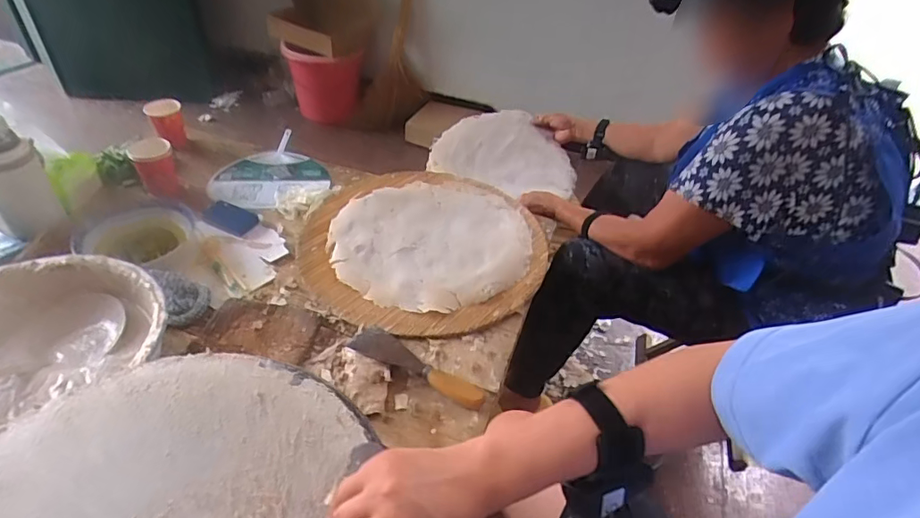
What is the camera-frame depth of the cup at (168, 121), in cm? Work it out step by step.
Edge pixels: (168, 98), (177, 149)
Physical span across the view ≈ 11.7 cm
Apparent span = √((177 - 168)² + (149 - 98)²) = 52 px
Focal length ≈ 510 px
Depth = focal length · physical span / apparent span = 510 · 11.7 / 52 = 114.8 cm
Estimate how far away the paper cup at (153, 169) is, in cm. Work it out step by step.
Edge pixels: (145, 137), (166, 196)
Physical span across the view ≈ 12.1 cm
Apparent span = √((166 - 145)² + (196 - 137)²) = 63 px
Depth = focal length · physical span / apparent span = 510 · 12.1 / 63 = 98.0 cm
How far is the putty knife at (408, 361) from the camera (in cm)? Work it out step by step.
Edge pixels: (356, 334), (485, 400)
Physical span across the view ≈ 20.3 cm
Apparent span = √((485 - 356)² + (400 - 334)²) = 145 px
Depth = focal length · physical span / apparent span = 510 · 20.3 / 145 = 71.4 cm
